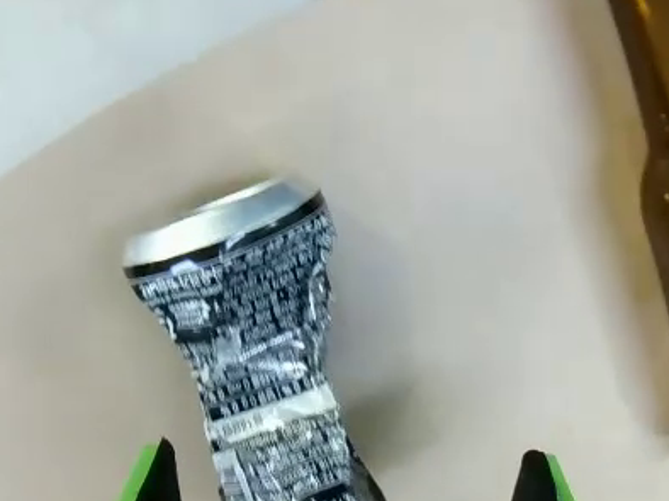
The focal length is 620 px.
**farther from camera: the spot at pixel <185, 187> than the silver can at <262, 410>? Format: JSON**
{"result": true}

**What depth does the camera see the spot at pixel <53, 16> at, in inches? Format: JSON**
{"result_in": 37.5}

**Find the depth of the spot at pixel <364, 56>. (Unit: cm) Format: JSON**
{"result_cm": 17.4}

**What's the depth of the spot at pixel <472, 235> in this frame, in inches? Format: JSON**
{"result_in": 7.3}

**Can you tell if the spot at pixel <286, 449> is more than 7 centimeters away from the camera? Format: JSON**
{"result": true}

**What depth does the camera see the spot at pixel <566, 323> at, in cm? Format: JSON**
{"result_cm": 19.4}

